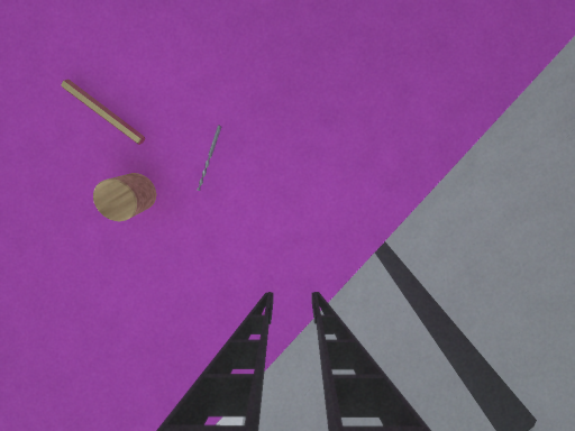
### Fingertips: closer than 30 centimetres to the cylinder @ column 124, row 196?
Yep

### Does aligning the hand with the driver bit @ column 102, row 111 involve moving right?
Nope

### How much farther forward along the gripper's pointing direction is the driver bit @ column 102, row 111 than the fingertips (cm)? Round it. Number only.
10

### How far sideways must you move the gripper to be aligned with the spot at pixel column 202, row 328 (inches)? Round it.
left 4

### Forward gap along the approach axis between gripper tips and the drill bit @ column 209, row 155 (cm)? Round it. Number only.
10

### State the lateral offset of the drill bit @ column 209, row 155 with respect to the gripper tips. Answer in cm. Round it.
left 7

